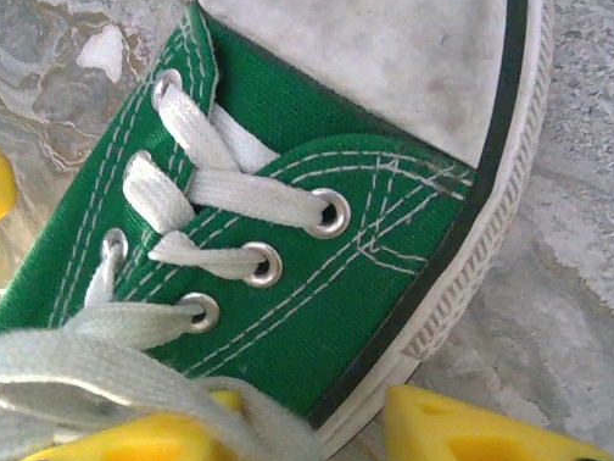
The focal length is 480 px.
Is the sneaker at (330,255) more remote from the camera than the spot at pixel (62,83)? Answer yes or no.
No.
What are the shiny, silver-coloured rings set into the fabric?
Metal eyelets
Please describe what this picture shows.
The picture shows a close-up of a green canvas sneaker with white laces on a grey, marbled surface, with yellow gripper parts visible at the edge.
Report the depth value at the spot at pixel (487,98). Report lengths in mm. A rough figure will do.
84
Could you estimate how far the spot at pixel (74,75) is from the camera? Report lengths in mm. A rough figure will do.
165
What's the straight distance from the sneaker at (330,255) over to the spot at pixel (74,75)? Report lengths in mm. A rough figure will do.
128
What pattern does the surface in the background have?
A marbled, stone-like pattern
